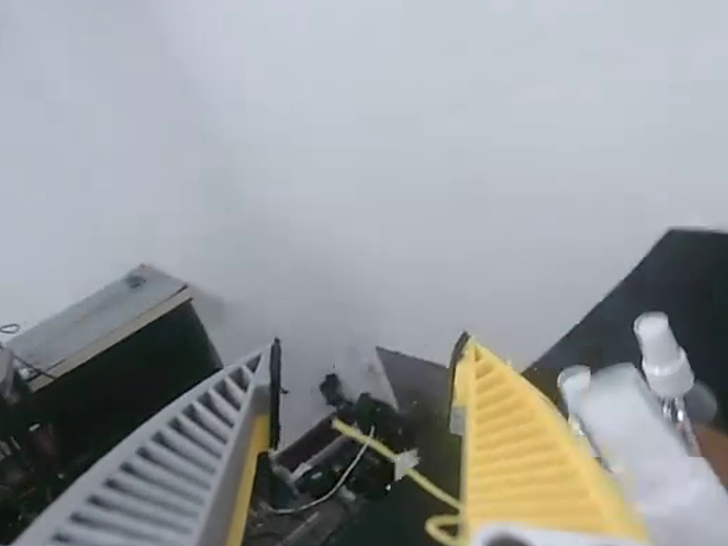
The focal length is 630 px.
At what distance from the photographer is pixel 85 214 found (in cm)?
139.9

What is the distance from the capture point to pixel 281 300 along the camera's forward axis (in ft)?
4.99

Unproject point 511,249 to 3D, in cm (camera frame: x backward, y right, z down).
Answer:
(-87.8, 20.4, -3.3)

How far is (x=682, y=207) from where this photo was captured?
670mm

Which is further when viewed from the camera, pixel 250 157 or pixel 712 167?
pixel 250 157

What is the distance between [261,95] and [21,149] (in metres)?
0.58

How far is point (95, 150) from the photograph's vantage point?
1.36 metres

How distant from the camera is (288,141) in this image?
3.695 feet

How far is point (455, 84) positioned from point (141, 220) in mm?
905

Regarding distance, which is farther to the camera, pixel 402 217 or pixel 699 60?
pixel 402 217

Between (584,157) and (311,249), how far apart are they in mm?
656

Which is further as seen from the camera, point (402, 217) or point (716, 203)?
point (402, 217)

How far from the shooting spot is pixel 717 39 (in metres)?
0.56

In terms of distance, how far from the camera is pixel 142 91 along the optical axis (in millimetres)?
1344

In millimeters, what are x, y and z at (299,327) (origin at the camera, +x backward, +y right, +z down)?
(-1510, -155, 129)

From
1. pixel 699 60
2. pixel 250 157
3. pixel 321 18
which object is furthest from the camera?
pixel 250 157

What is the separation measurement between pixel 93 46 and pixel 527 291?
100.7 centimetres

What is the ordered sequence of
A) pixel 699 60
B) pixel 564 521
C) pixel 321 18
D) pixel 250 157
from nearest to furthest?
pixel 564 521 < pixel 699 60 < pixel 321 18 < pixel 250 157

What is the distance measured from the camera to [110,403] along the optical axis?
1441 millimetres

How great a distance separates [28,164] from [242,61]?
571 millimetres

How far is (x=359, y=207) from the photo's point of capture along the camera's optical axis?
1078 mm

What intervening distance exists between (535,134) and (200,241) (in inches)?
37.61

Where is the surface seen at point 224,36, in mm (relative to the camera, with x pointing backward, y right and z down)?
(-1096, -247, -417)
